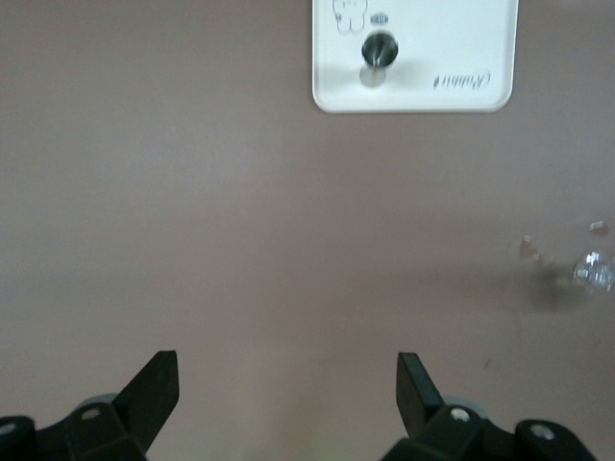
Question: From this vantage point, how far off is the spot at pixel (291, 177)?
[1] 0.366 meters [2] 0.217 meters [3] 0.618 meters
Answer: [3]

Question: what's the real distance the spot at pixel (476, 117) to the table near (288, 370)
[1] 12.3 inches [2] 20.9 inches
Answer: [2]

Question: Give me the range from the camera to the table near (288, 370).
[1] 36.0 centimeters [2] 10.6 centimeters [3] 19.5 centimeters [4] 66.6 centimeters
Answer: [4]

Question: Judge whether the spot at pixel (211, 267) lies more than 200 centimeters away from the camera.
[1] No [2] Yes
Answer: [1]

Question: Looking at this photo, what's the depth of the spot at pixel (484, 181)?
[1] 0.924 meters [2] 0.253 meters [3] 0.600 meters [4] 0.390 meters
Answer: [3]

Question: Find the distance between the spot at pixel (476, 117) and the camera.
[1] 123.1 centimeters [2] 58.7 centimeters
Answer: [2]

